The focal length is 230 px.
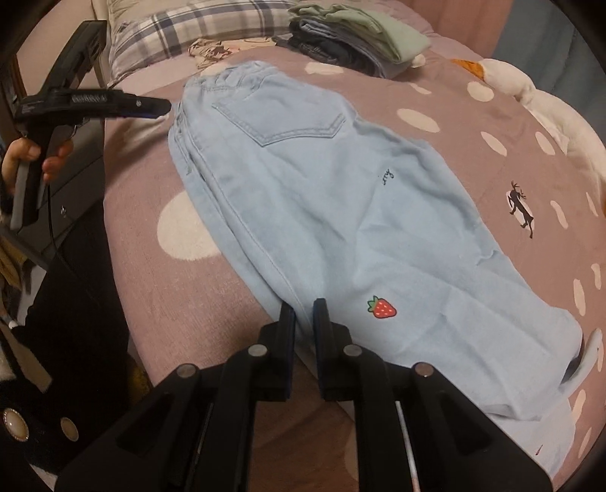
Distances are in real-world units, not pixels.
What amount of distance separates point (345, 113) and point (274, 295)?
18.2cm

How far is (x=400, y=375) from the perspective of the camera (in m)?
0.069

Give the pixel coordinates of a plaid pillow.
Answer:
(181, 27)

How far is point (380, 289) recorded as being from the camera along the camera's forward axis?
13.3 centimetres

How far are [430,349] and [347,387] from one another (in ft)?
0.271

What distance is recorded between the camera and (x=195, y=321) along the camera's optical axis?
0.119m

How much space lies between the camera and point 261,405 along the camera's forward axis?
101mm

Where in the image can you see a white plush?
[530,94]

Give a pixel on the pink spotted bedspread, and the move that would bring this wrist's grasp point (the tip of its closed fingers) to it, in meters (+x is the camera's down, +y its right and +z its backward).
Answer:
[189,302], offset (-0.003, -0.070, 0.005)

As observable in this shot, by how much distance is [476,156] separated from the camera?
0.251 m

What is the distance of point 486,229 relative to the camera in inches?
6.26

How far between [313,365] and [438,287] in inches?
3.78

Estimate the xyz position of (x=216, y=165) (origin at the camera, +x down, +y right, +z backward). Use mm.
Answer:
(-63, -69, -165)

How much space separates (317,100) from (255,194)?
0.133 meters

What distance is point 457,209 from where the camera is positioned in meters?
0.160

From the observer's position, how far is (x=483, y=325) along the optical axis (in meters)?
0.125

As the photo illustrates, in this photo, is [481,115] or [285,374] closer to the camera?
[285,374]

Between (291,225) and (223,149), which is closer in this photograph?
(291,225)

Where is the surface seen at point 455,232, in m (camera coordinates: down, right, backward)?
(-0.012, 0.122, -0.158)

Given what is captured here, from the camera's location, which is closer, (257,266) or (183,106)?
(257,266)
